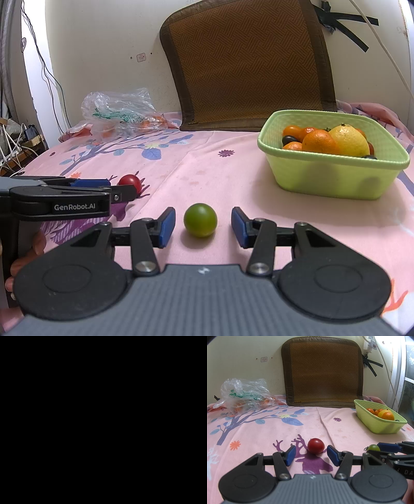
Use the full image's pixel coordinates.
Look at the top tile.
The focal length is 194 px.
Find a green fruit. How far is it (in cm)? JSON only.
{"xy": [200, 219], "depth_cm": 15.1}
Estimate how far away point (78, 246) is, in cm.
6.5
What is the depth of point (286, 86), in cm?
37.9
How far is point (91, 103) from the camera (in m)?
0.466
